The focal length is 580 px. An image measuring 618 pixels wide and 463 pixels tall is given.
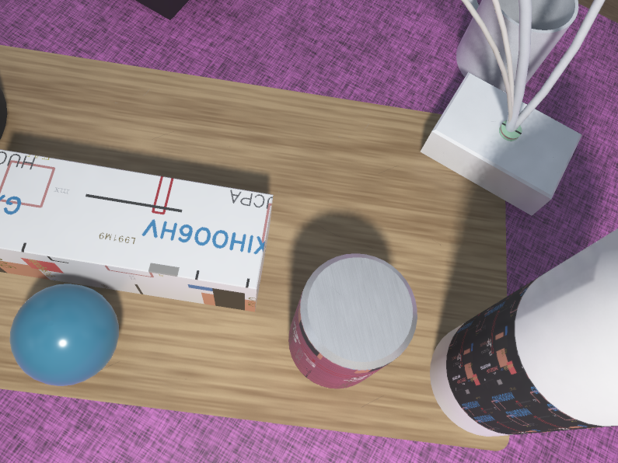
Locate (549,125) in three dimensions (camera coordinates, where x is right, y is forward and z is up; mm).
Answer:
(211, 508, 93)

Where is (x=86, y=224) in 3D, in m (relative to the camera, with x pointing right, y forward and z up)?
(-0.154, 0.401, 0.005)

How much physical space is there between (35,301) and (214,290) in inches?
4.65

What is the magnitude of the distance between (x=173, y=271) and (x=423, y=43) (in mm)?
350

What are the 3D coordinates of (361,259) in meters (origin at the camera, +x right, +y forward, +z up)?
(0.033, 0.368, -0.018)

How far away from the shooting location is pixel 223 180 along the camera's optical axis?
0.50 metres

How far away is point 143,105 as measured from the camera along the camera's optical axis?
0.52 meters

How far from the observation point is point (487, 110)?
0.51m

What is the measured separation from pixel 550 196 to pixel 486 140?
0.07 meters

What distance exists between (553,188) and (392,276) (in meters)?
0.20

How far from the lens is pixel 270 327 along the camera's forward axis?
456 millimetres

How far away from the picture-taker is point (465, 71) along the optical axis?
22.14 inches

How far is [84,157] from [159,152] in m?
0.06

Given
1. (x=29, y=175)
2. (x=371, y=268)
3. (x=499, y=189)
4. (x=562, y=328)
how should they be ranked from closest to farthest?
(x=562, y=328) → (x=371, y=268) → (x=29, y=175) → (x=499, y=189)

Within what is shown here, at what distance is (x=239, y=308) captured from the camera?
45.4cm

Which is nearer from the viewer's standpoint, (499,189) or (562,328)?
(562,328)

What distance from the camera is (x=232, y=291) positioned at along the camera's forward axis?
1.349ft

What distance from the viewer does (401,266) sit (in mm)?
487

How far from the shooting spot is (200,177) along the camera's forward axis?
19.59 inches

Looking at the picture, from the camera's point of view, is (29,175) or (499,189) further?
(499,189)

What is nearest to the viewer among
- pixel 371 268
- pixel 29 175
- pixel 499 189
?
pixel 371 268

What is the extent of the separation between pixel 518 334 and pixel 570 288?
0.180 ft

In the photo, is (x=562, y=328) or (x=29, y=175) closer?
(x=562, y=328)
